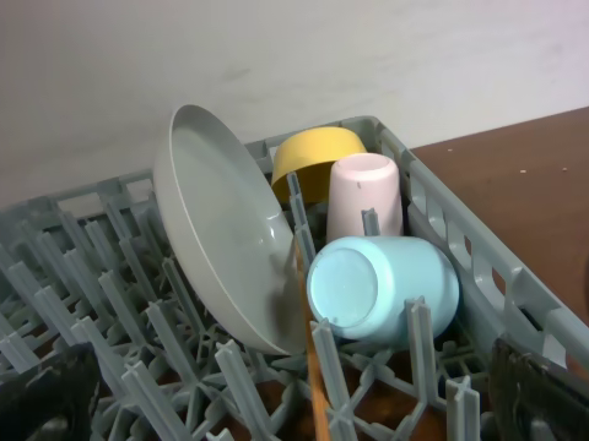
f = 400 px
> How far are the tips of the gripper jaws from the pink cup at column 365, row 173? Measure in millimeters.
Straight-line range from the fingertips to the pink cup at column 365, row 173: 253 mm.
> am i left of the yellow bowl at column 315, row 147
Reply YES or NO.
YES.
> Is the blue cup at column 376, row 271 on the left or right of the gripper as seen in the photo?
In this image, the blue cup at column 376, row 271 sits on the gripper's right.
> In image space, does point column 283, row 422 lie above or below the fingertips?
Point column 283, row 422 appears below the fingertips in the image.
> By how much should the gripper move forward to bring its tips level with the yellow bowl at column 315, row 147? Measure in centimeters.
For the fingertips to be even with the yellow bowl at column 315, row 147, the arm must advance 31.9 cm.
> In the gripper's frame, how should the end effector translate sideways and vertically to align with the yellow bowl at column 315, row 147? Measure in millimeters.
To line the gripper up with the yellow bowl at column 315, row 147 in its own frame, it should move 18 mm to the right and 37 mm down.
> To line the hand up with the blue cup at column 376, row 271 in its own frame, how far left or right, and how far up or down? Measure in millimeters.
Aligning the claw with the blue cup at column 376, row 271 in gripper coordinates takes 43 mm to the right and 46 mm down.
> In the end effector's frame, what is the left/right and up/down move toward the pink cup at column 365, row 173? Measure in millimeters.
In the gripper's frame, pointing the fingers straight at the pink cup at column 365, row 173 calls for a shift of 56 mm to the right and 37 mm down.
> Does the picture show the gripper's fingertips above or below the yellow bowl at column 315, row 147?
In the picture, the gripper's fingertips are below the yellow bowl at column 315, row 147.
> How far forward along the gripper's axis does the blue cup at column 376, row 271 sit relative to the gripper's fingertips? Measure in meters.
The along-axis distance from the fingertips to the blue cup at column 376, row 271 works out to 0.110 m.
